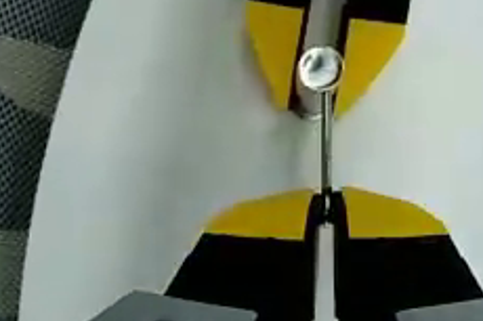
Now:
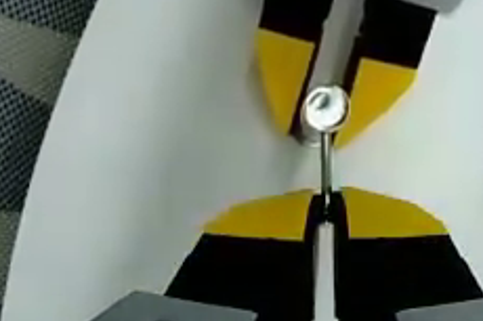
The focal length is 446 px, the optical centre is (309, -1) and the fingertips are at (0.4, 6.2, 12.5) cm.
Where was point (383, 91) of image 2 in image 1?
[375, 52]
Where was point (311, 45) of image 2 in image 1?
[300, 12]
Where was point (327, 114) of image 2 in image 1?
[321, 74]
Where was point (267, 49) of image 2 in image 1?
[258, 23]
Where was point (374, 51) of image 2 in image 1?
[362, 12]
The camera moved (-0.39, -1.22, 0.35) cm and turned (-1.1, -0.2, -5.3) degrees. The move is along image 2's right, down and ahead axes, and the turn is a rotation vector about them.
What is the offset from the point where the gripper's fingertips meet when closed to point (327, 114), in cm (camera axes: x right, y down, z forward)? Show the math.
Same point in image 1: (321, 74)
Lens distortion: small
With the camera's turn undone = (321, 74) rotated by (1.1, 0.2, 5.3) degrees = (316, 66)
Disparity in y = 66 - 114 = -48 px
Pixels from centre = 66 - (-1) = 67 px
Depth = (focal length · move down - pixels from centre · move ahead) / disparity = (446 · (-1.22) - 67 · 0.35) / (-48) = (-544.12 - 23.45) / (-48) = -567.57 / (-48) = 11.8 cm
Right of the camera = (x - centre x) · depth / focal length = (327 - 309) · 11.8 / 446 = 0.5 cm
Down from the camera = (y - centre y) · depth / focal length = (114 - (-1)) · 11.8 / 446 = 3.0 cm
Offset = (right, down, depth) - fingertips = (0.5, 3.0, 11.8) - (0.4, 6.2, 12.5) = (0.1, -3.2, -0.7) cm
Is that point where the fingertips would close? no
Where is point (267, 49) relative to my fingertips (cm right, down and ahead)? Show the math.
Same point in image 1: (258, 23)
Lens distortion: small
With the camera's turn undone = (258, 23) rotated by (1.1, 0.2, 5.3) degrees = (258, 10)
Disparity in y = 10 - 49 = -39 px
Pixels from centre = 10 - (-1) = 11 px
Depth = (focal length · move down - pixels from centre · move ahead) / disparity = (446 · (-1.22) - 11 · 0.35) / (-39) = (-544.12 - 3.85) / (-39) = -547.97 / (-39) = 14.1 cm
Right of the camera = (x - centre x) · depth / focal length = (267 - 309) · 14.1 / 446 = -1.3 cm
Down from the camera = (y - centre y) · depth / focal length = (49 - (-1)) · 14.1 / 446 = 1.6 cm
Offset = (right, down, depth) - fingertips = (-1.3, 1.6, 14.1) - (0.4, 6.2, 12.5) = (-1.7, -4.6, 1.6) cm
Is that point where the fingertips would close? no
